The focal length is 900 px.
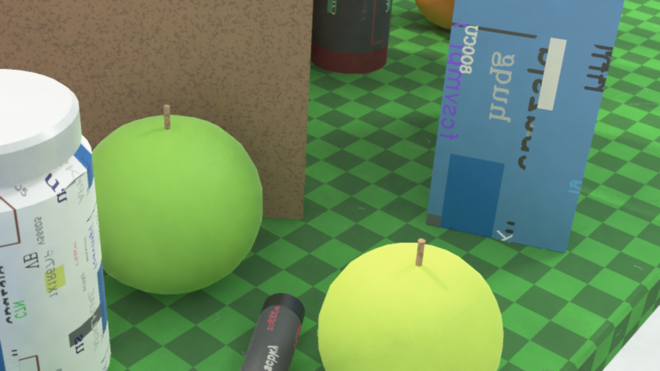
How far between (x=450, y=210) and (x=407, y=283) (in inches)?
5.52

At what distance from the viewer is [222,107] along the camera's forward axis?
1.357 feet

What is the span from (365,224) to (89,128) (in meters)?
0.14

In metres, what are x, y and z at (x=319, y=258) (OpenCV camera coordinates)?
(-0.005, 0.034, 0.421)

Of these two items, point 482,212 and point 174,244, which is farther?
point 482,212

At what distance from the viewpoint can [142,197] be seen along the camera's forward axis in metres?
0.35

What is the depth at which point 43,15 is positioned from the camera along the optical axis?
39.0 centimetres

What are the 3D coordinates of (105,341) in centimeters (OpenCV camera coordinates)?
(-8.4, 5.8, 33.4)

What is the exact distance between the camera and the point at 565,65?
38.9 cm

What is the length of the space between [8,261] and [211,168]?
3.93 inches

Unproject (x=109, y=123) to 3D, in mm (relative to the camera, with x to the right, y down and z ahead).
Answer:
(-103, -29, 417)

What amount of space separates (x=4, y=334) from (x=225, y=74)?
0.16 meters

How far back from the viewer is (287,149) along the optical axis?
1.395ft

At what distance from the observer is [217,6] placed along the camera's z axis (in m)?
0.39

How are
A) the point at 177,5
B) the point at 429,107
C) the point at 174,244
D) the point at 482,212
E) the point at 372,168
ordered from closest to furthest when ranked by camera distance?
the point at 174,244 < the point at 177,5 < the point at 482,212 < the point at 372,168 < the point at 429,107

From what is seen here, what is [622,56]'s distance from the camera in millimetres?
657

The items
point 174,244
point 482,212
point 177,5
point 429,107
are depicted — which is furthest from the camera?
point 429,107

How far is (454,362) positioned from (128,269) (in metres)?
0.14

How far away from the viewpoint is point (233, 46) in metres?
0.40

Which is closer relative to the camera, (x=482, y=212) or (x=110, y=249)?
(x=110, y=249)

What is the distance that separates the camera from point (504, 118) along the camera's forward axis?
0.41 metres

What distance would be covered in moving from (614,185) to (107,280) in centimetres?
27.6

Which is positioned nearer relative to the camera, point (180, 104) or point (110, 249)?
point (110, 249)
